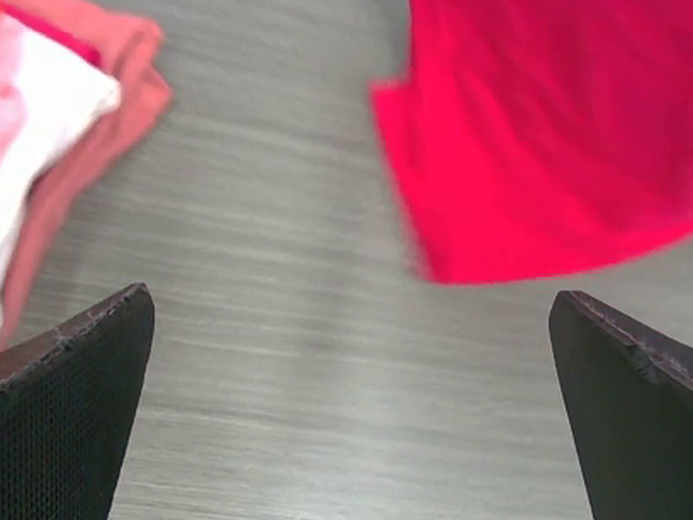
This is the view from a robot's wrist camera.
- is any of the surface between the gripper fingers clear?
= yes, it's clear
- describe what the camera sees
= Two dark gripper fingers over a grey streaked surface, with a bright red cloth at the upper right and a stack of coral, white and red fabric at the upper left.
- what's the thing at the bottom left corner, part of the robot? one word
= finger
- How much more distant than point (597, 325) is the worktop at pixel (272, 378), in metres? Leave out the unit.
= 0.22
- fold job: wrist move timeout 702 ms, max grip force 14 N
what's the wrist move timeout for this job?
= 702 ms
